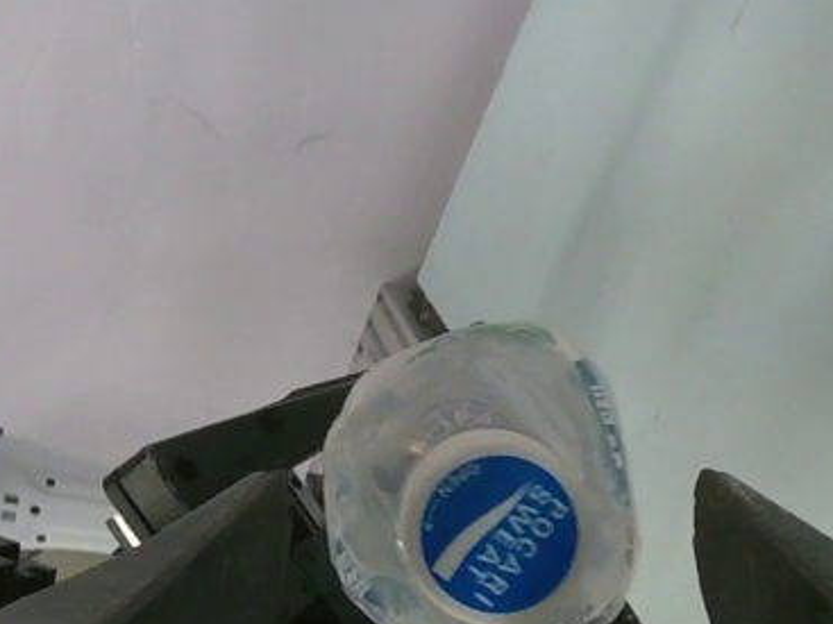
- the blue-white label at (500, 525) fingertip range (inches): 0.3
